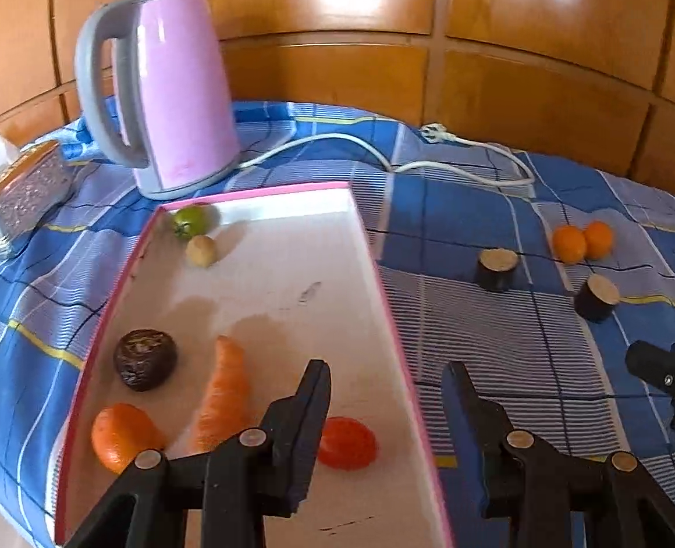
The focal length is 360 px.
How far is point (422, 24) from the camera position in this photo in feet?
1.332

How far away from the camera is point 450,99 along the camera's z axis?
1.555 ft

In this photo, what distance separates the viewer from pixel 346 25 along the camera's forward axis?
427 millimetres

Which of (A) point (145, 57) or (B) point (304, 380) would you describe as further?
(A) point (145, 57)

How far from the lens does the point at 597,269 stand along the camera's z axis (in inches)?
11.08

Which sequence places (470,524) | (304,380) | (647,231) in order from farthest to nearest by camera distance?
1. (647,231)
2. (470,524)
3. (304,380)

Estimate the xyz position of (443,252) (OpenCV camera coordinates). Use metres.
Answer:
(0.091, -0.018, 0.299)

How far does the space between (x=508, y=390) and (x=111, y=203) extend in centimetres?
47.6

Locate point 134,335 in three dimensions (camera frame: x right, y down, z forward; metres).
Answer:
(-0.131, 0.039, 0.201)

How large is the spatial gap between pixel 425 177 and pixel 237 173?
0.726 feet

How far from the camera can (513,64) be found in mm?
413

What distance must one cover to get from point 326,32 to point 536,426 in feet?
1.757

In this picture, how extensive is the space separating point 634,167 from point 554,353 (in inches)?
20.05

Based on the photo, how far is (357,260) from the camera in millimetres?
276

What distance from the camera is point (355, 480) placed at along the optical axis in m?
0.155

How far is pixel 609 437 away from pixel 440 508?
0.429 ft

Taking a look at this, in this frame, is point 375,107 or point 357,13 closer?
point 357,13

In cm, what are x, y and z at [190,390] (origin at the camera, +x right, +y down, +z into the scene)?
(-9.0, 6.9, 19.6)

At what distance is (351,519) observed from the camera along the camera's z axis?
139mm

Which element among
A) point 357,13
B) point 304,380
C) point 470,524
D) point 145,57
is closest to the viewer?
point 304,380

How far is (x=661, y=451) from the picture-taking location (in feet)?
0.442

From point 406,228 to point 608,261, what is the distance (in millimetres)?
216

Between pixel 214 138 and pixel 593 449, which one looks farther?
pixel 214 138
